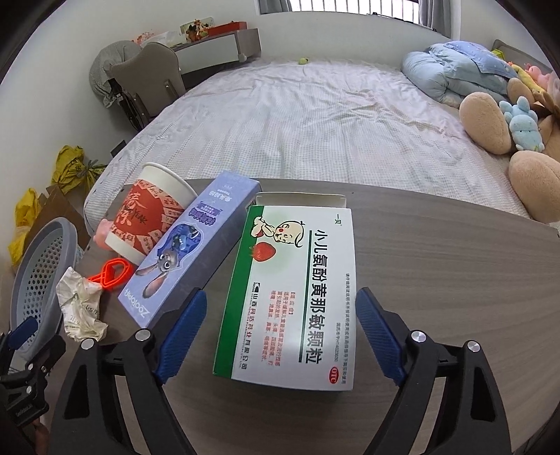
Which of point (181, 180) and point (166, 134) is the camera farther from? Answer: Point (166, 134)
What depth does the camera see point (148, 331) at, in inches? Write numbers in words. Answer: Three inches
Quick one: depth of point (120, 251), in inches? Write numbers in words. Answer: Five inches
Which is at less depth: point (407, 78) or point (221, 251)? Answer: Point (221, 251)
At what distance from the camera does point (242, 122) appear, in inches? Write numbers in words. Answer: Twenty inches
